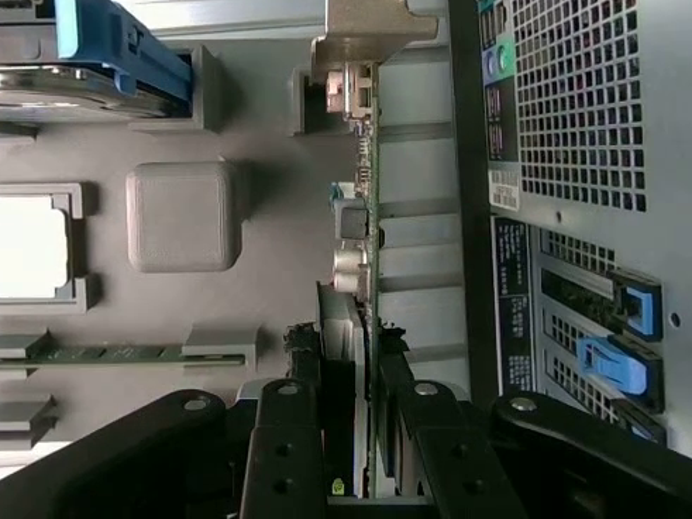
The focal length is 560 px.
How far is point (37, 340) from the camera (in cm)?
27.5
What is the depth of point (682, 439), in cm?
14.2
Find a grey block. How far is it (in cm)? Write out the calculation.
Position in the image: (185, 212)
Endpoints: (127, 217), (241, 217)
Apparent size = 241 - 127 = 114 px
Actual size ≈ 3.0 cm
Depth = focal length · actual size / apparent size = 560 · 3.0 / 114 = 14.7 cm
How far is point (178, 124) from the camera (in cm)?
24.6
